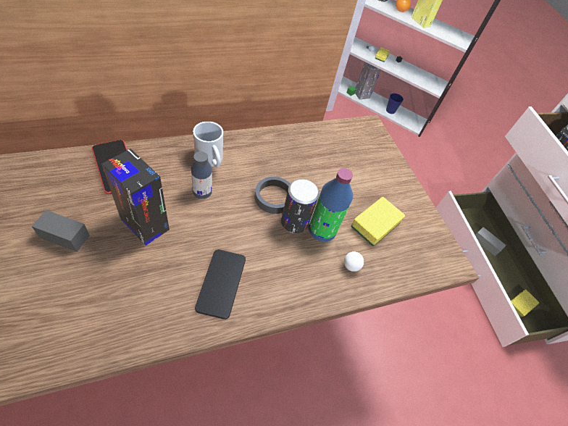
What depth would a depth sensor at the camera report for the box at (137,195)?
=> About 27.6 inches.
How far does the camera sit from the surface at (316,150)?
=> I'd estimate 42.1 inches.
Checking: how far is the block at (61,230) from my camera right now?
=> It's about 30.4 inches away.
Which sits further from the lens, the surface at (55,303) or the sponge at (377,221)?
=> The more distant is the sponge at (377,221).
How far is the mug at (209,147) from me, looking through this camera?
=> About 36.4 inches from the camera.
How far away does the surface at (173,59) sit from the point where this was shot?
=> Around 47.0 inches.
Estimate how far from the lens the surface at (213,359) is.
=> Looks like 53.5 inches.
